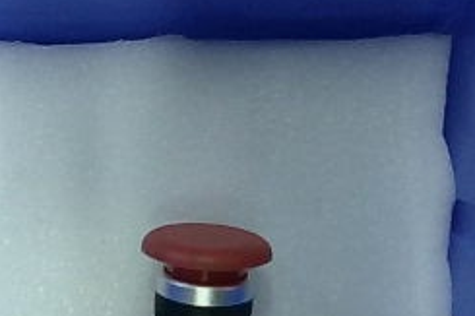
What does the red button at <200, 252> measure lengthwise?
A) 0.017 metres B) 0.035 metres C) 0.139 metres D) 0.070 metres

B

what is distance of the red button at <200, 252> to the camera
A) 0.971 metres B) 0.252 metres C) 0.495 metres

B

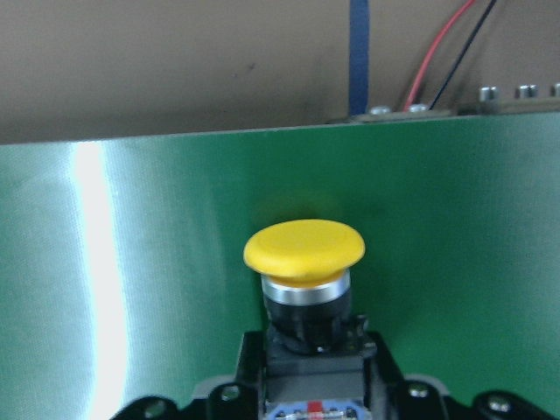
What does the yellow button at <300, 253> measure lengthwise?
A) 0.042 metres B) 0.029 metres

A

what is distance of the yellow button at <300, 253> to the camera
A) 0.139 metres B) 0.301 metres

A

